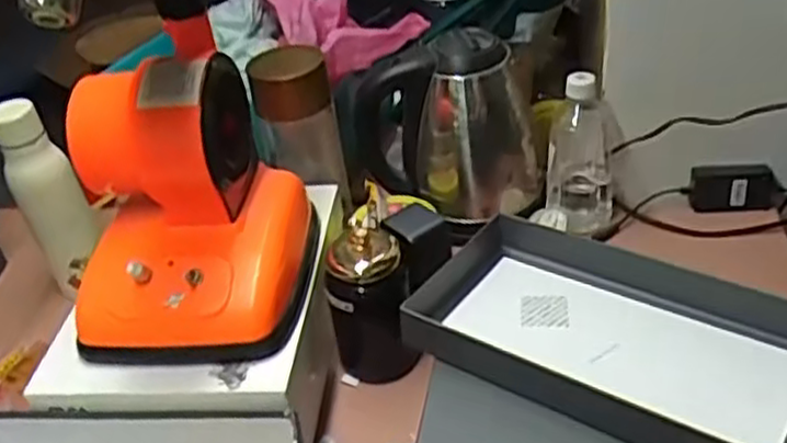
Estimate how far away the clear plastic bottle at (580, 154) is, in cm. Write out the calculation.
Edges: (591, 73), (576, 235)
Physical span ≈ 18.2 cm
Apparent span = √((591 − 576)² + (235 − 73)²) = 163 px
Focal length ≈ 820 px
Depth = focal length × physical span ÷ apparent span = 820 × 18.2 ÷ 163 = 91.6 cm
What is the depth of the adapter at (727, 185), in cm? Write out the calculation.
Edges: (689, 189), (778, 186)
Physical span ≈ 10.1 cm
Apparent span = √((778 − 689)² + (189 − 186)²) = 89 px
Depth = focal length × physical span ÷ apparent span = 820 × 10.1 ÷ 89 = 93.1 cm
